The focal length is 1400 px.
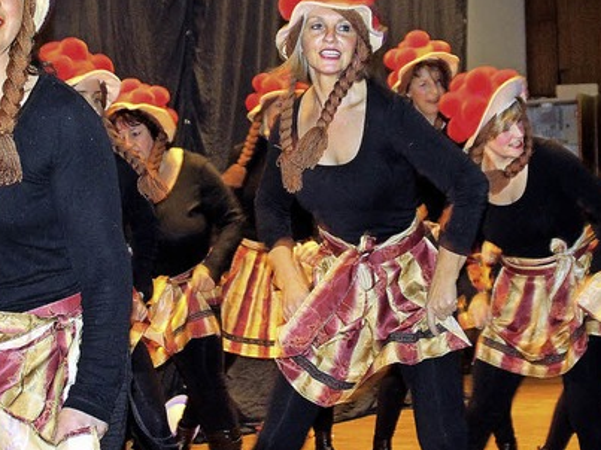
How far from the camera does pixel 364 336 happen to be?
322cm

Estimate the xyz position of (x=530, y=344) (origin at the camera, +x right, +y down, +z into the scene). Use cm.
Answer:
(67, 35, 406)

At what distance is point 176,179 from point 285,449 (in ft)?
5.82

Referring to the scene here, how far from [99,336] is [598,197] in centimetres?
215

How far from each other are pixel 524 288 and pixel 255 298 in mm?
1831

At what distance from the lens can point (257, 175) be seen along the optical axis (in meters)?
5.81

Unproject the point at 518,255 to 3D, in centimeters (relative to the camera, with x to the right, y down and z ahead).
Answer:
(65, 9, 418)

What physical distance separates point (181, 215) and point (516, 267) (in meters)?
1.16

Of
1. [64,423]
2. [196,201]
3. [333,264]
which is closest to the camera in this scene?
[64,423]

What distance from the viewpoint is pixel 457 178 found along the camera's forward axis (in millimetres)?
3122

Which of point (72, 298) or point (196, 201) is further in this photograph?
point (196, 201)

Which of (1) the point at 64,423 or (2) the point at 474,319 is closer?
(1) the point at 64,423

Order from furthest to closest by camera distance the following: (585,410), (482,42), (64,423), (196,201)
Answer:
(482,42) > (196,201) > (585,410) > (64,423)

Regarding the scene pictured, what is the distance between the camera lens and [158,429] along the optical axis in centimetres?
326

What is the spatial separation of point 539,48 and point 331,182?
7267mm

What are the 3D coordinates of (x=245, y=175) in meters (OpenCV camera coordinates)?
(-0.23, -0.21, 5.79)

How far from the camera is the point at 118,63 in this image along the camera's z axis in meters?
6.54

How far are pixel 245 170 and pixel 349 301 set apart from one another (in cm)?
262

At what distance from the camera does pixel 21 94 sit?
2141 millimetres

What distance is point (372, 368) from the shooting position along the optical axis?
3204 millimetres

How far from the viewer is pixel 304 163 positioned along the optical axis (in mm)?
3203

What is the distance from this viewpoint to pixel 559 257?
13.6 feet
